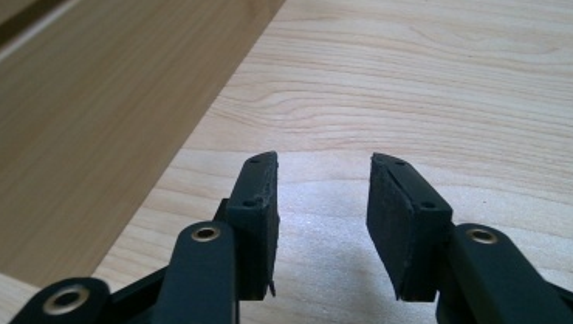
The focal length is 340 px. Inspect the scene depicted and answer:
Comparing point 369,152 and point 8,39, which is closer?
point 8,39

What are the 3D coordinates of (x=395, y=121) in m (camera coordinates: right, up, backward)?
(0.051, 0.019, -0.155)

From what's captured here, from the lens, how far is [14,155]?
0.09 meters

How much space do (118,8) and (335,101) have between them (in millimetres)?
98

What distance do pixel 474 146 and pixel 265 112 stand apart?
0.10 m

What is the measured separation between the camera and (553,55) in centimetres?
17.1

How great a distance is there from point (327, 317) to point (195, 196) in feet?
0.23

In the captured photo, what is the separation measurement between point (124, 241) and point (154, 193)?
0.02m

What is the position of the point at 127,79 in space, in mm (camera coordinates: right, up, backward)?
(-56, 29, -120)

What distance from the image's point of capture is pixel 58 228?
10.8cm

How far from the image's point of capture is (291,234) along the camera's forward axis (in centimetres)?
12.8

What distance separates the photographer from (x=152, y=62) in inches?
5.10

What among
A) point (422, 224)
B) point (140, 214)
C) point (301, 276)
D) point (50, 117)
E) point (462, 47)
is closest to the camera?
point (422, 224)

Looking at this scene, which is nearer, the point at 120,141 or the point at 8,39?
the point at 8,39

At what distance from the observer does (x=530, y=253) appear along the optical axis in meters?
0.12

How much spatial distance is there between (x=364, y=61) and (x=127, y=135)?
12.3 centimetres

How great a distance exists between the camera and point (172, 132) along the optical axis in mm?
150

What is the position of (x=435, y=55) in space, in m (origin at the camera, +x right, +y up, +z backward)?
(0.081, 0.057, -0.180)

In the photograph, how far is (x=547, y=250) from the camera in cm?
11.5

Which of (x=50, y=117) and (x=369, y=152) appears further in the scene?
(x=369, y=152)

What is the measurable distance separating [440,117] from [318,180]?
0.07 meters

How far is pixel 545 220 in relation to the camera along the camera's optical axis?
0.12 metres

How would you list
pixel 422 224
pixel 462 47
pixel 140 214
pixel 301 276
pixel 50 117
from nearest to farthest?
pixel 422 224 → pixel 50 117 → pixel 301 276 → pixel 140 214 → pixel 462 47
